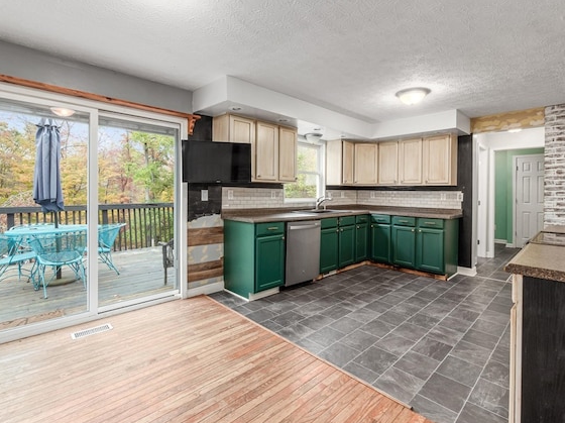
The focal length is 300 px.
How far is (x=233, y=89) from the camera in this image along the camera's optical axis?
9.95ft

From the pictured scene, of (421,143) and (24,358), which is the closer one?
(24,358)

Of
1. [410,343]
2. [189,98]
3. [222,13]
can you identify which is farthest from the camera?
[189,98]

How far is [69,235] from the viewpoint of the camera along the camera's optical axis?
10.2ft

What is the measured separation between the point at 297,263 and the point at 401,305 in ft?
4.26

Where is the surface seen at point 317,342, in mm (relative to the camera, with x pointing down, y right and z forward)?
(1101, 293, 2517)

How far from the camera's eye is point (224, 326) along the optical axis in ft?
9.18

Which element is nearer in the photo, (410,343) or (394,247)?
(410,343)

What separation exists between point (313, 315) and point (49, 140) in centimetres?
304

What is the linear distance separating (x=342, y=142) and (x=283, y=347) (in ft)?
12.0

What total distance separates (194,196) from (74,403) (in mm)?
2207

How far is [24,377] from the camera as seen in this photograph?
2.05 meters

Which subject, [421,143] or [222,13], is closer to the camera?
[222,13]

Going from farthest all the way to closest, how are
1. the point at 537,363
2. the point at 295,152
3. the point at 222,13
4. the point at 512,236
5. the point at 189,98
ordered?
the point at 512,236, the point at 295,152, the point at 189,98, the point at 222,13, the point at 537,363

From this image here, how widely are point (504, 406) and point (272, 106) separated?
3.22 meters

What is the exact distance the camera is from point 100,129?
3.07m

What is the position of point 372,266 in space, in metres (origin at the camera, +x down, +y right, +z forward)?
(0.92, 1.54, 5.08)

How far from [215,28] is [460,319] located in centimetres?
342

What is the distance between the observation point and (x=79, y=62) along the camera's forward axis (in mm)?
2676

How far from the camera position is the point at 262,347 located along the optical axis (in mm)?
2423

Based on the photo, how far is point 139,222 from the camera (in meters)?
3.95

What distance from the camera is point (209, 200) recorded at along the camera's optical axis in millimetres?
3701

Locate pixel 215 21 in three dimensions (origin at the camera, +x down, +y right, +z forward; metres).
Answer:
(-1.32, -0.47, 2.02)
